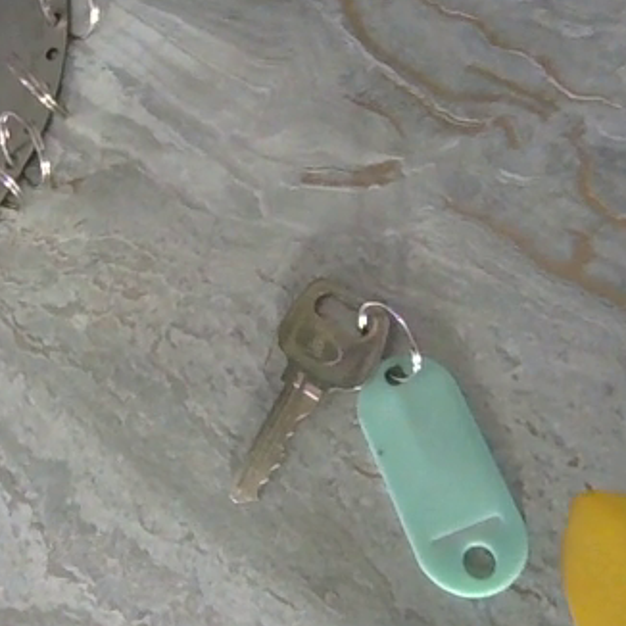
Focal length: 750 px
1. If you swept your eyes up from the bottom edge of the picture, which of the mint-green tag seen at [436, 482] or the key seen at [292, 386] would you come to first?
The mint-green tag.
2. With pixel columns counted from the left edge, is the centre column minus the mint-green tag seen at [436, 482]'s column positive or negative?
Negative.
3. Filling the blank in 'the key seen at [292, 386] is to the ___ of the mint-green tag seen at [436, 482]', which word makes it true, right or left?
Left.
